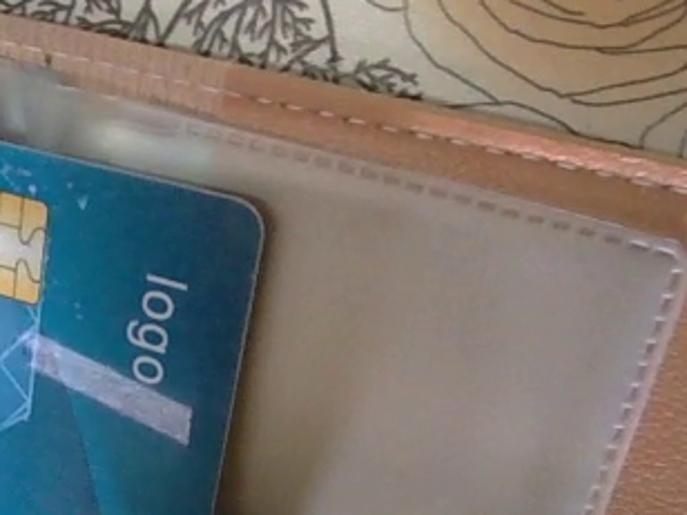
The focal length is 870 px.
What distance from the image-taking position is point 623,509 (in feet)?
0.290

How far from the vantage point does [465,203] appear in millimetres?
84

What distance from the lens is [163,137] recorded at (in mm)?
88

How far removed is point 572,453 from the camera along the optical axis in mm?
88

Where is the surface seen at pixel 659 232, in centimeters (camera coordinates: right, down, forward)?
(2.8, -0.2, 8.2)

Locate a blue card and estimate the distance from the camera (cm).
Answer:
(30, 433), 9.6 cm

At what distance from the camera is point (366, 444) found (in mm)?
91

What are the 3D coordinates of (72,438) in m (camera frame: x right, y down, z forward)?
(-0.030, 0.020, 0.095)

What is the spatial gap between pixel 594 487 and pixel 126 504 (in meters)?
0.049

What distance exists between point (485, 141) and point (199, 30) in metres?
0.030

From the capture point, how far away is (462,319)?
0.087 m

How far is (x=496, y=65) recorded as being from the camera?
3.21 inches

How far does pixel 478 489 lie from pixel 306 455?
0.70 inches

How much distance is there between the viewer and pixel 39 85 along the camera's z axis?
0.090 m
